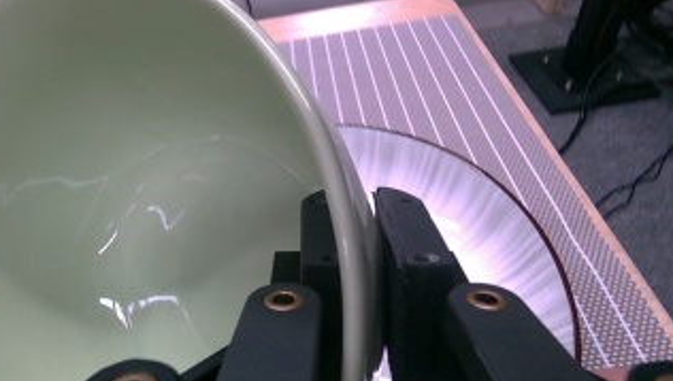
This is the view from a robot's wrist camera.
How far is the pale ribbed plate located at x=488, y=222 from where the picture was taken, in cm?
I'd say 18.9 centimeters.

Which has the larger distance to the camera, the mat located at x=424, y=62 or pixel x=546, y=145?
The mat located at x=424, y=62 is the farther one.

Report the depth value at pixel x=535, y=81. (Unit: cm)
The depth is 134.5 centimeters.

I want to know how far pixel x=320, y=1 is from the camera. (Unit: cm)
Pixel x=320, y=1 sits about 189.2 centimeters away.

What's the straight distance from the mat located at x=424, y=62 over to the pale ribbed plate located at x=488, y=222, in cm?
15.8 centimeters

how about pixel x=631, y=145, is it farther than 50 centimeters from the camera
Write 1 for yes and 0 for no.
1

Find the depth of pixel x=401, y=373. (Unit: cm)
Somewhere near 7.6 centimeters.

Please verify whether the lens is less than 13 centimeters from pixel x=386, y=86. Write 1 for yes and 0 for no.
0

